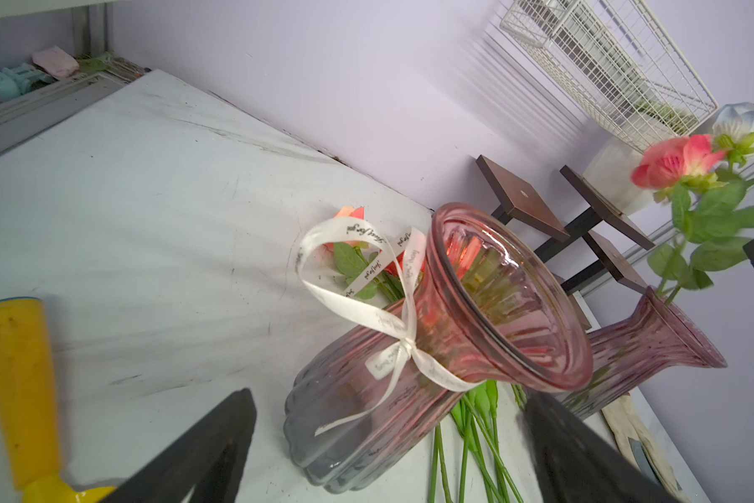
[request] Give the sideways, vertical and forward/back distances from the fingertips to the stem at 471,407. Tell me briefly.
[reply] It's 9.3cm right, 22.2cm down and 15.7cm forward.
